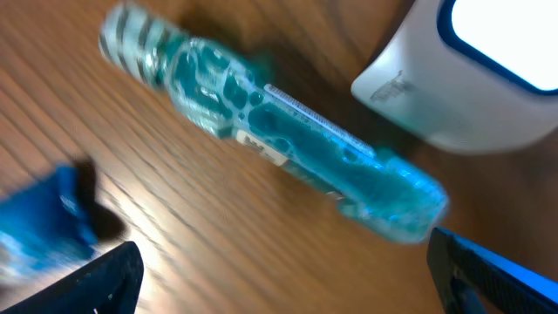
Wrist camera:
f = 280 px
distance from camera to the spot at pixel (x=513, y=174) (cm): 20.2
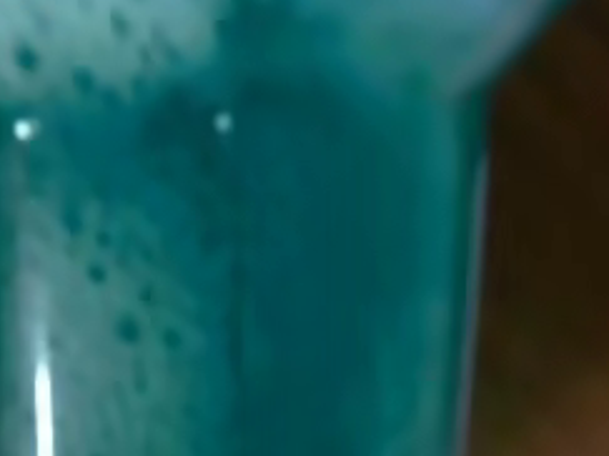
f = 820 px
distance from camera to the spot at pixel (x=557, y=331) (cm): 13.7
